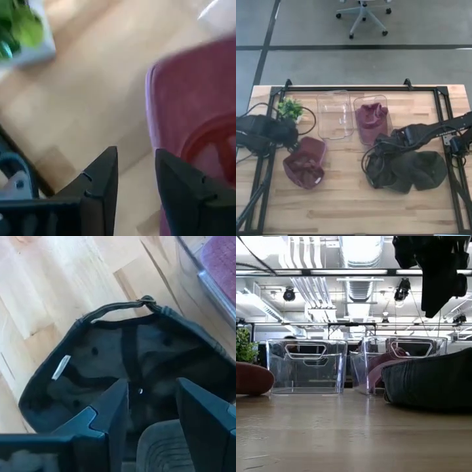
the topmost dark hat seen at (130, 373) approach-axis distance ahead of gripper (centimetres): 12
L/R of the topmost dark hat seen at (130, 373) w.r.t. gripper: left
